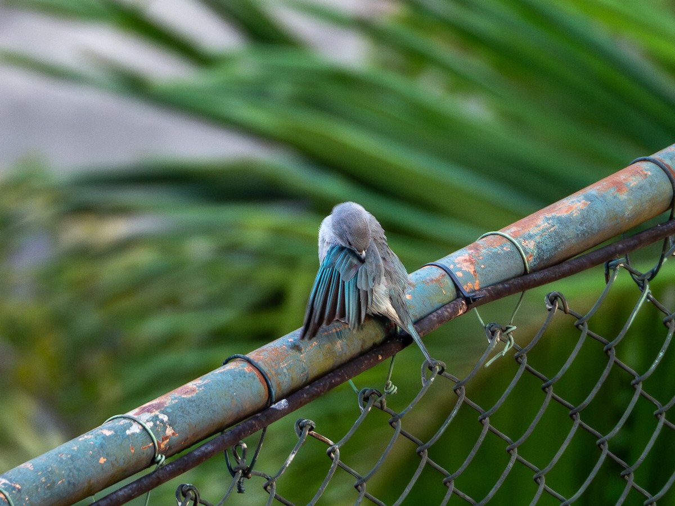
A grasp on the small gray bird seen at (356, 274) requires a jaw opening of about 5.9 centimetres.
The range from the camera to the small gray bird seen at (356, 274) is 79.3 centimetres.
